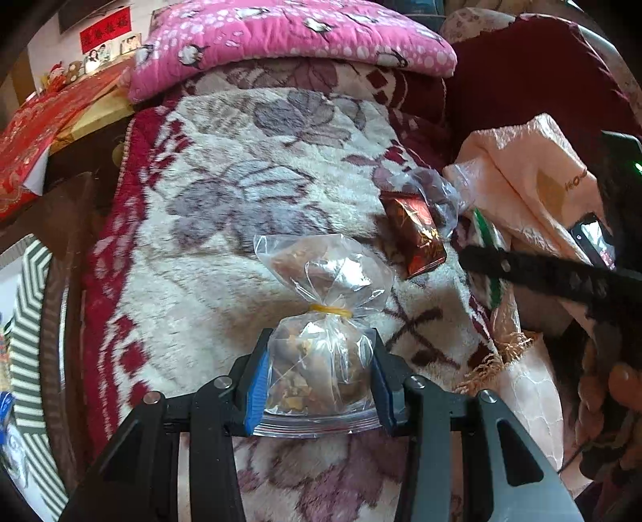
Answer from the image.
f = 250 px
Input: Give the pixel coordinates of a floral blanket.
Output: (224, 200)
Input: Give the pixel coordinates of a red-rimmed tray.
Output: This image doesn't seem to have a red-rimmed tray in it.
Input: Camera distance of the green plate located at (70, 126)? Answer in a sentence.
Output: I can't answer that: there isn't a green plate in the photo.
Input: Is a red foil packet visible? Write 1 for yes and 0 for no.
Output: 1
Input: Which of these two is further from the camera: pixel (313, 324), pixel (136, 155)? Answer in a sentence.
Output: It's pixel (136, 155).
